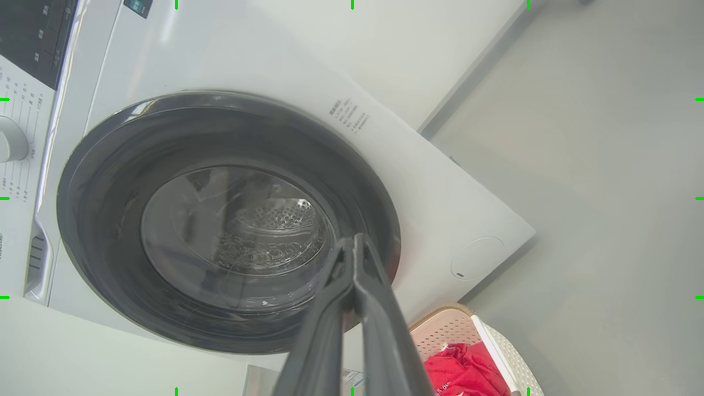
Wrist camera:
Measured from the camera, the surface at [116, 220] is 35.9 cm away.
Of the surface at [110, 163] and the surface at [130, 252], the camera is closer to the surface at [110, 163].
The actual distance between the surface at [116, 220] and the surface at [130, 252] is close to 5.6 cm.
